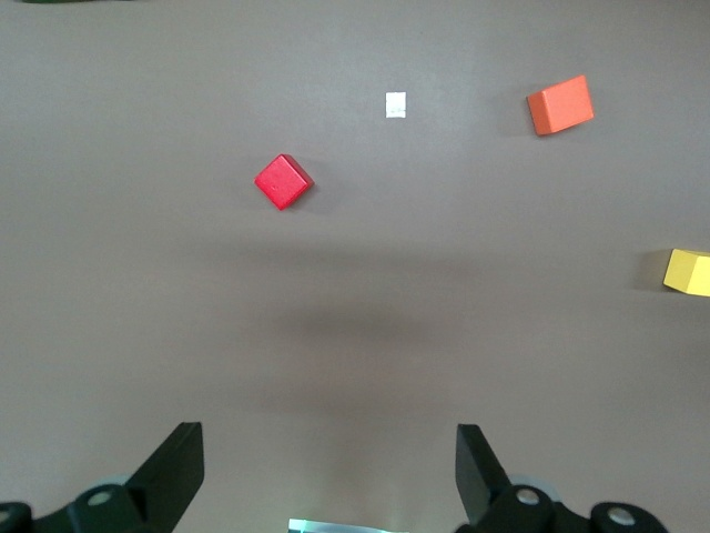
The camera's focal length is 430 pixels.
* **sensor-to-spot at pixel (x=125, y=425) distance:** 26.0 inches.
* **orange cube (x, y):** (x=560, y=106)
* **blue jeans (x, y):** No blue jeans in this image.
